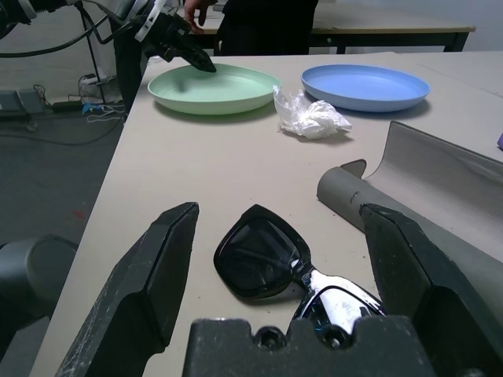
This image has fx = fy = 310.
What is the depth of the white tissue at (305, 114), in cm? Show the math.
True span: about 7.9 cm
Edge pixels: (274, 102), (341, 129)
Span in the image = sqrt((341 - 274)^2 + (129 - 102)^2) = 72 px
Distance = focal length * true span / span in the image = 310 * 7.9 / 72 = 34.0 cm
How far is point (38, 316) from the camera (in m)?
0.336
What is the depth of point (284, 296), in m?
0.179
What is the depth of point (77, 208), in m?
1.439
